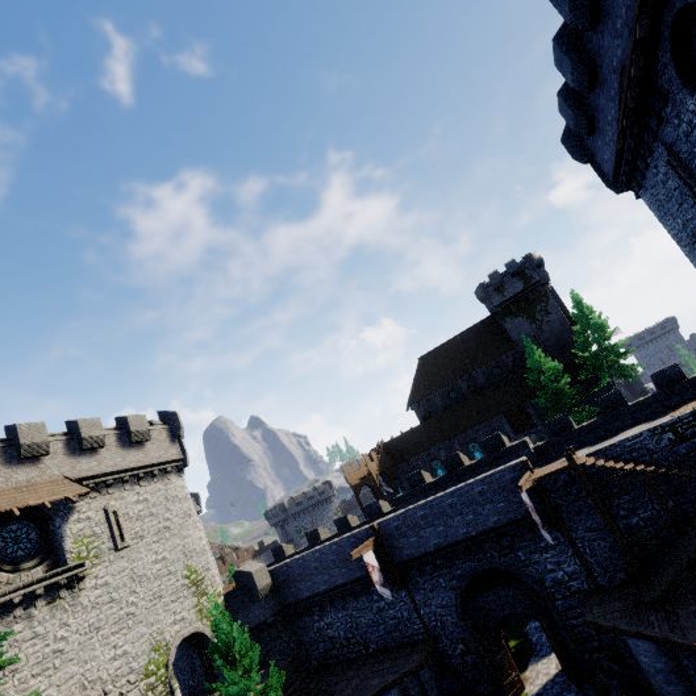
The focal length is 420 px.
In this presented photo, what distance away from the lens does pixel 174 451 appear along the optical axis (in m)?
29.1

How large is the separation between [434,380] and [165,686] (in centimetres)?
4046

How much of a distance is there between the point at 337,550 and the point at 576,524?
46.5ft

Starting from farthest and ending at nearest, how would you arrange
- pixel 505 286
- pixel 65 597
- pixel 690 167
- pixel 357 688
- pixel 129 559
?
pixel 505 286, pixel 129 559, pixel 357 688, pixel 65 597, pixel 690 167

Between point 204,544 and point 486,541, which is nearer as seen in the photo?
point 486,541

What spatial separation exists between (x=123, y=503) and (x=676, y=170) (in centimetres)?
3037

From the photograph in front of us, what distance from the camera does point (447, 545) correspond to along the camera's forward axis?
906 inches

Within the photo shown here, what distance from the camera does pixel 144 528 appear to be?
82.0 ft

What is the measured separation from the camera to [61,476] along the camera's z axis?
74.5 ft

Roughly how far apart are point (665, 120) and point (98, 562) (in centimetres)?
3068

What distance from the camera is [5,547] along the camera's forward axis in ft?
66.3

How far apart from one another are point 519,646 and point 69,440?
100 ft

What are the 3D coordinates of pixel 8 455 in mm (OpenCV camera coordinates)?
(-17121, 5535, 21376)

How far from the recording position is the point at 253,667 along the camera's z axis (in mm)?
16607

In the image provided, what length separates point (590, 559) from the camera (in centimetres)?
2005

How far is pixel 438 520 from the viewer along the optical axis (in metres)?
23.4

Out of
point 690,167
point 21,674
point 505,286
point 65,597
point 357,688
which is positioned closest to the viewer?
point 690,167

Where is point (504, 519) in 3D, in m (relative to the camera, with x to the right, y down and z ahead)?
(8.34, 9.13, 21.71)

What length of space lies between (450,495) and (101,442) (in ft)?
67.9

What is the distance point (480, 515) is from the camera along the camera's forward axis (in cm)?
2232

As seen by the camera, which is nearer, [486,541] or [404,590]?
[486,541]

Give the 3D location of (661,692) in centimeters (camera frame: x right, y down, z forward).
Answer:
(1184, 1304, 1500)
